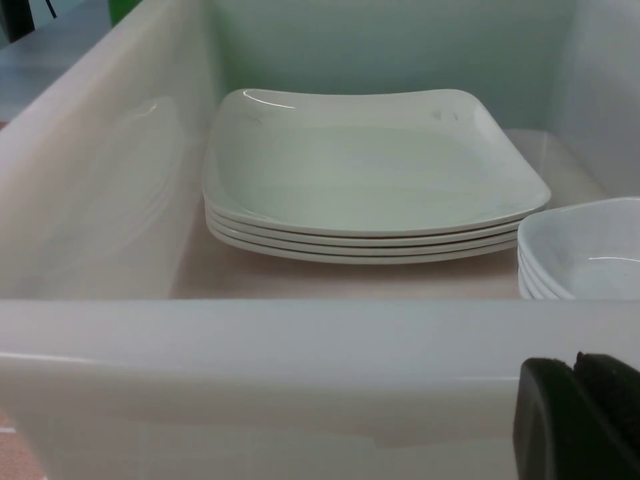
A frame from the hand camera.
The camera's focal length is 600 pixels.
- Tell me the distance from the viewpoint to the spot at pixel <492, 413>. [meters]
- 0.134 m
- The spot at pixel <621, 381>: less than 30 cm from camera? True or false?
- True
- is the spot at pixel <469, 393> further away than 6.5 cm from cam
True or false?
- True
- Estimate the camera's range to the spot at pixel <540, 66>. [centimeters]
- 57.4 cm
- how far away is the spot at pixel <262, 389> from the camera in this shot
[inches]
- 5.4 in
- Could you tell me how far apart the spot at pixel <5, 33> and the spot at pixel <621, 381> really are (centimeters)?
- 111.1 cm
